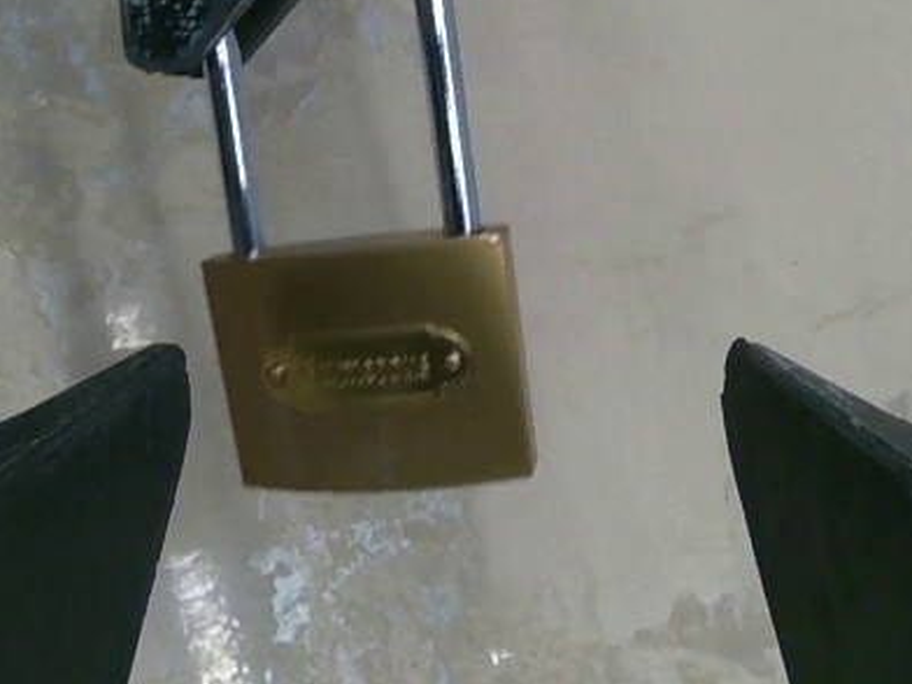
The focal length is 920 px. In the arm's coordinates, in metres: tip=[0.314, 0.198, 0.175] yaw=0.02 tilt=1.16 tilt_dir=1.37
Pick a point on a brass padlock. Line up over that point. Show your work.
Brass padlock: at (375, 368)
Going straight down, the gripper lands at: (430, 369)
Error right in the picture: about -0.007 m
Error up in the picture: about 0.000 m
Picture right, in the arm's axes = (cos(yaw), sin(yaw)) = (cos(0.02), sin(0.02)) = (1.000, 0.020)
Picture up, in the arm's axes = (-sin(yaw), cos(yaw)) = (-0.020, 1.000)
Move = error right * picture right + error up * picture up = -0.007 * (1.000, 0.020) + 0.000 * (-0.020, 1.000) = (-0.007, 0.000) m
Goal = tip + move = (0.314, 0.198) + (-0.007, 0.000) = (0.307, 0.198) m
Length of the move = sqrt((-0.007)^2 + 0.000^2) = 0.007 m
Lined up to begin with (within 0.02 m)? 0.007 < 0.02, so yes
